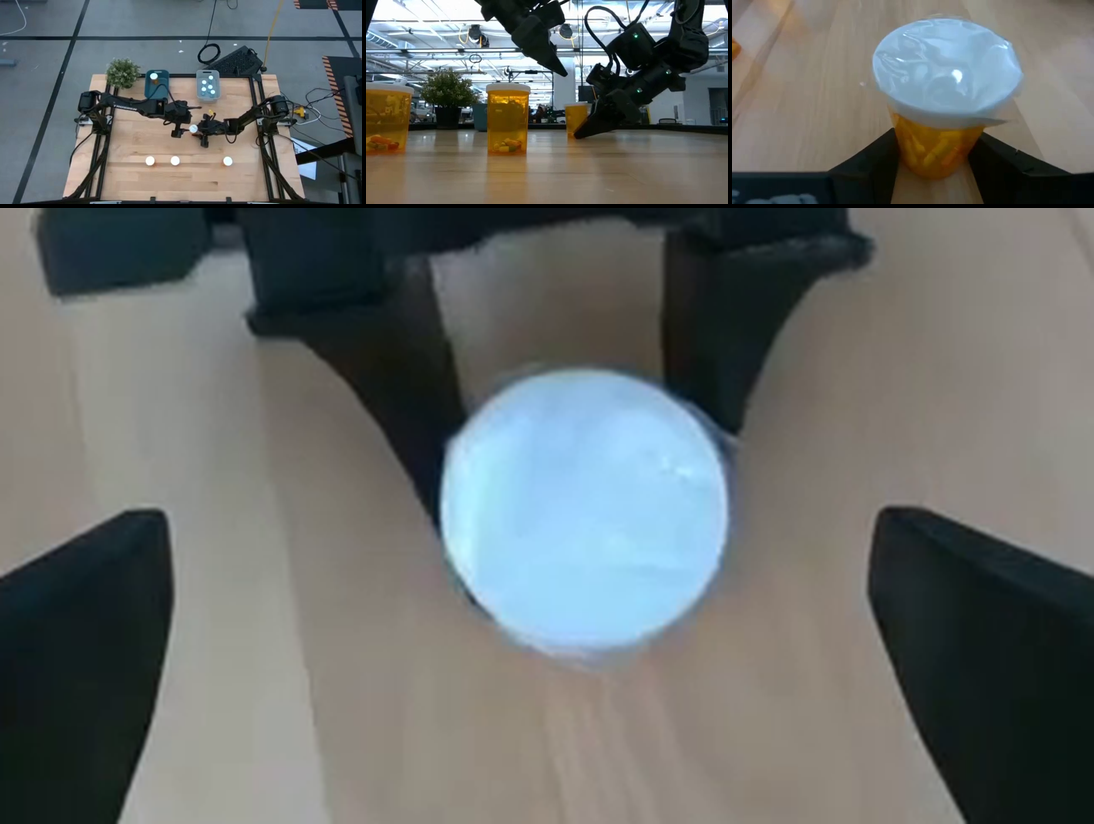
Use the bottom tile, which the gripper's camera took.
the white cap at (587, 505) distance from lens: 174 mm.
the white cap at (587, 505) - width: 46 mm.
